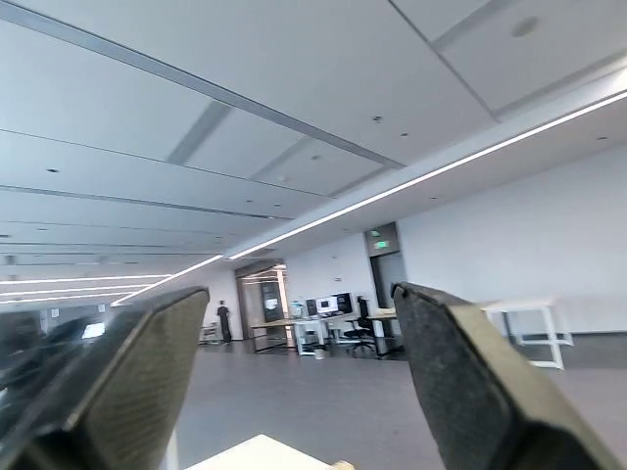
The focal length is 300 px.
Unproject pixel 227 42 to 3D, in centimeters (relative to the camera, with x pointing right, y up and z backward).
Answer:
(-40.6, 104.2, -145.1)

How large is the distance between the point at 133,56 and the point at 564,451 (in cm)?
193.4

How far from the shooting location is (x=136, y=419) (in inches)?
2.41

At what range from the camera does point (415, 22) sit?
153.3cm

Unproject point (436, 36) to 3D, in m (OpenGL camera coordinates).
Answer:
(0.692, 1.213, -1.641)

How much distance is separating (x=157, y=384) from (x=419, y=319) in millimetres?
66

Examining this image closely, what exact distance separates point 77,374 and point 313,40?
6.072 ft

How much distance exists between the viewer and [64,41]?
129.5 cm

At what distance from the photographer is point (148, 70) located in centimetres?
152.9

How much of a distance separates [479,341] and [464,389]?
0.034 ft

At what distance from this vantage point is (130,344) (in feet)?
0.20

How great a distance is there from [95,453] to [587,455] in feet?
0.26

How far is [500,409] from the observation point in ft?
0.17

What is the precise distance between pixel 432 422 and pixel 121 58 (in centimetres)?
193.3

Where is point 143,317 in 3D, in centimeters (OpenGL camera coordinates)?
(-3.8, -1.4, -6.7)

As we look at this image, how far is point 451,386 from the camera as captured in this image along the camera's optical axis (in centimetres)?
6.6

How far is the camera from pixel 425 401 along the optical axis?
78 millimetres

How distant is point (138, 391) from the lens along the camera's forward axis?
62 mm
